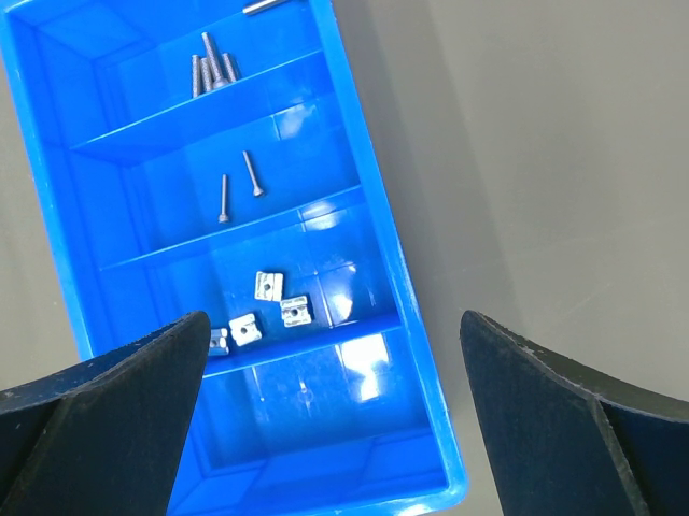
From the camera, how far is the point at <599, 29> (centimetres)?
26.8 centimeters.

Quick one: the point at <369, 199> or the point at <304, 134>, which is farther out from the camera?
The point at <304, 134>.

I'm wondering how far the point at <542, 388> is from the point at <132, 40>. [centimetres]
35.0 centimeters.

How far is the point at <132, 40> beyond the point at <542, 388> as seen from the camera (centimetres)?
21.7 centimeters.

